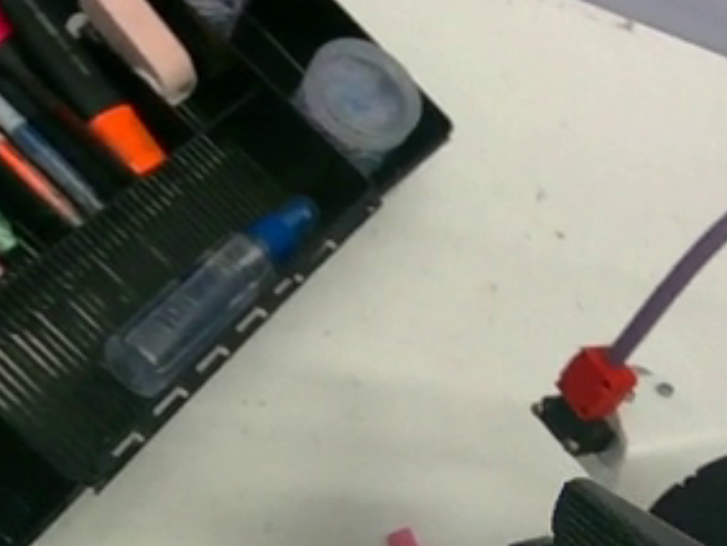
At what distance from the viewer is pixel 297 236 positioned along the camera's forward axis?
47.3cm

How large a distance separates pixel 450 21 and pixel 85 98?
277mm

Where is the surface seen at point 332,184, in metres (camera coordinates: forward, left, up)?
(0.490, 0.015, 0.042)

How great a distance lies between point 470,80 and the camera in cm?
62.9

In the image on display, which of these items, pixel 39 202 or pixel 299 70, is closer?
pixel 39 202

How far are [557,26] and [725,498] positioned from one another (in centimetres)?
49.9

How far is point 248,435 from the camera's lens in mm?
440

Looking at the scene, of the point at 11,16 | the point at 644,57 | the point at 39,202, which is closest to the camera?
the point at 39,202

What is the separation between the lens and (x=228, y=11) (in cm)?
51.7

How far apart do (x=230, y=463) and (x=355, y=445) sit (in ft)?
0.212

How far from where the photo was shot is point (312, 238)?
1.568 ft

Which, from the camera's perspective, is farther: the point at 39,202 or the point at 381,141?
the point at 381,141

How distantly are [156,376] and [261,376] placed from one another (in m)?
0.070

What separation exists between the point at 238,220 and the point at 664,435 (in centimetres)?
23.3

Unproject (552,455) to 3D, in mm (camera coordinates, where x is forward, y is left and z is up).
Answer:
(517, -98, -95)

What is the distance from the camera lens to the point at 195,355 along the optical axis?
39.3 cm

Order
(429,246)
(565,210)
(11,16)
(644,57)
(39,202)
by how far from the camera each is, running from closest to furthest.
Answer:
(39,202) → (11,16) → (429,246) → (565,210) → (644,57)

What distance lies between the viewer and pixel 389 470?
46.6 cm

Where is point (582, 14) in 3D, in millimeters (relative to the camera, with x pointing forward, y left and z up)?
(717, -150, 177)

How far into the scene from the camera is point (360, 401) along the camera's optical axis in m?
0.477

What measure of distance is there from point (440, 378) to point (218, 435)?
12.7 centimetres

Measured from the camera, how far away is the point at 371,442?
1.536 ft

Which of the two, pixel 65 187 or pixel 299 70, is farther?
pixel 299 70
